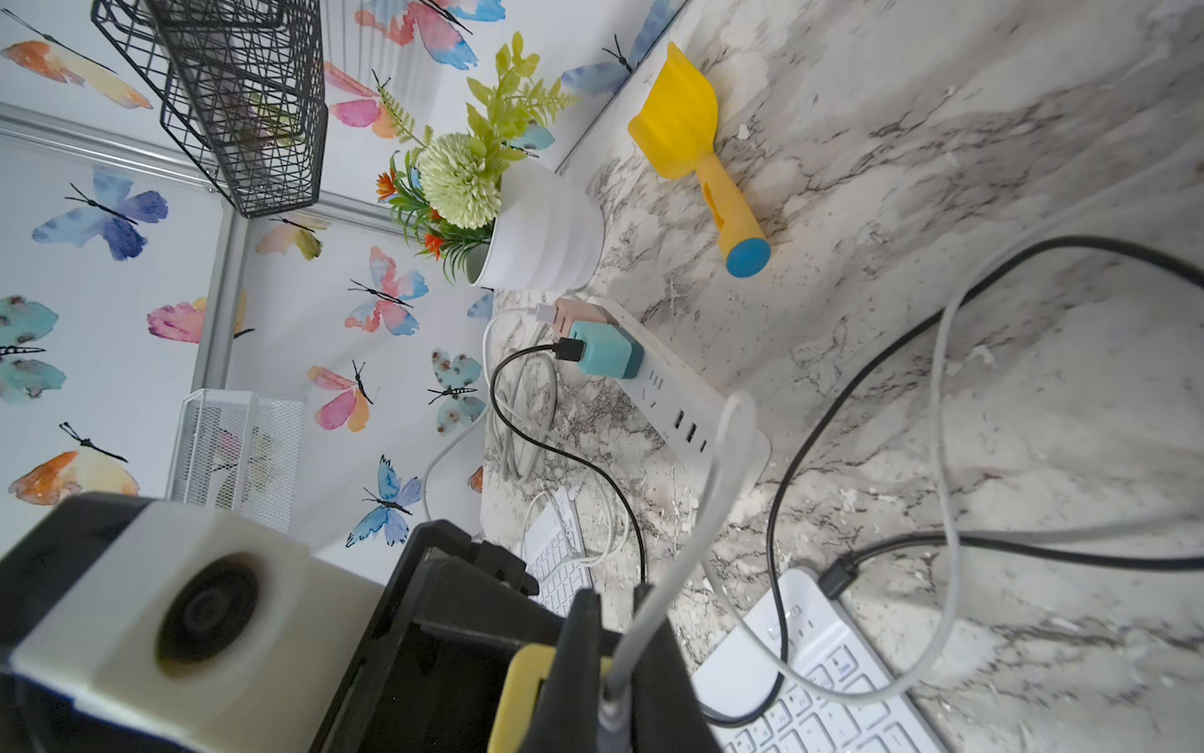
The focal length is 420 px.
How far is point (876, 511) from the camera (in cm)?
19.2
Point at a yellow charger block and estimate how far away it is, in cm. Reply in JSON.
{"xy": [528, 670], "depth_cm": 8.6}
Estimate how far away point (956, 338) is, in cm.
17.2
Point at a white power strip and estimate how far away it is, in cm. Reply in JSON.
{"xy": [675, 398], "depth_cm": 27.8}
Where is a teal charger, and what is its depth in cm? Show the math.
Position in the image: (612, 356)
Endpoints: (602, 375), (609, 324)
Size in the image = √((609 − 602)² + (375 − 324)²) = 51 px
Physical size ≈ 3.6 cm
Depth = focal length × physical size / size in the image = 420 × 3.6 / 51 = 29.6 cm
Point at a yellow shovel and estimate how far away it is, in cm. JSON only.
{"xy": [675, 123], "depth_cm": 33.6}
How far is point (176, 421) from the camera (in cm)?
59.2
